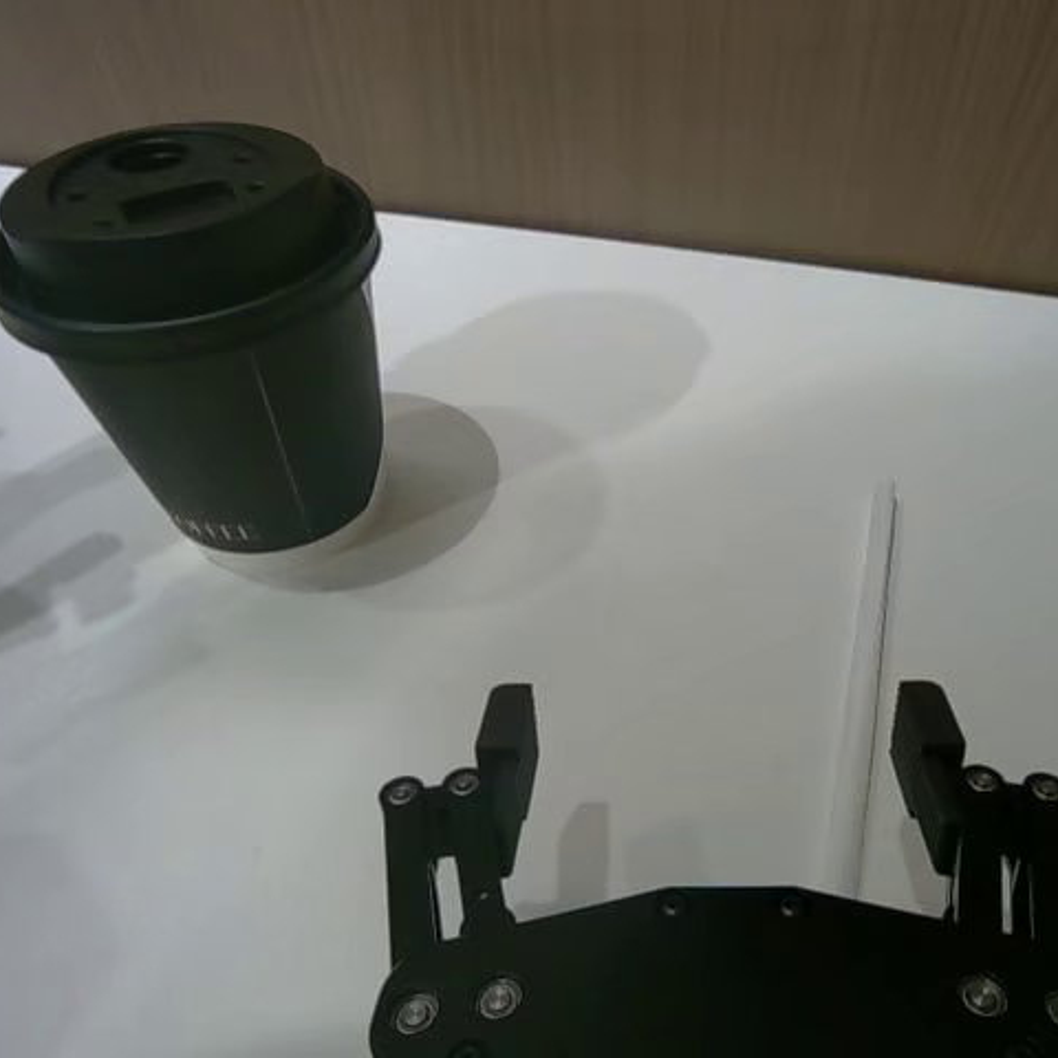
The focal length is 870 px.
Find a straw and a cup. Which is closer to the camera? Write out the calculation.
Straw: at (865, 662), depth ≈ 24.7 cm
Cup: at (197, 353), depth ≈ 19.3 cm
Depths: 19.3 < 24.7
Closer: cup
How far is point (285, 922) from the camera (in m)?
0.191
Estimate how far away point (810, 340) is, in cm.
36.7
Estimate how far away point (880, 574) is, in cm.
27.1
